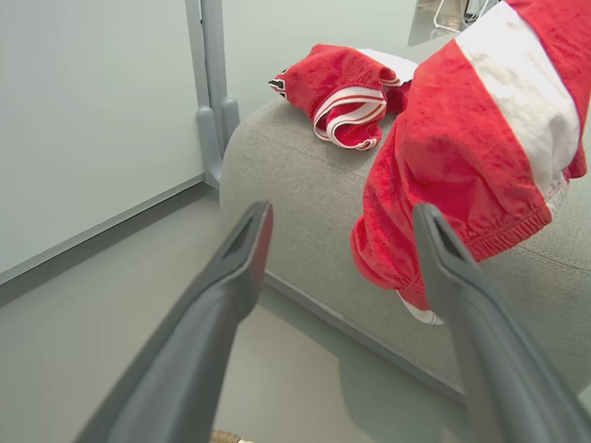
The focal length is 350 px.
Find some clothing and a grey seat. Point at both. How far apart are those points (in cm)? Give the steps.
Clothing: at (480, 156), depth: about 19.6 cm
Grey seat: at (566, 276), depth: about 33.6 cm
Offset in the image plane: about 17.8 cm
Depth offset = 33.6 - 19.6 = 14.0 cm
Total distance = sqrt(offset in the image plane^2 + depth offset^2) = sqrt(17.8^2 + 14.0^2) = 22.6 cm
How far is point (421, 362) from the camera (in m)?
0.445
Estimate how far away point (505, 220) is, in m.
0.204
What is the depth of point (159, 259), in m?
0.695
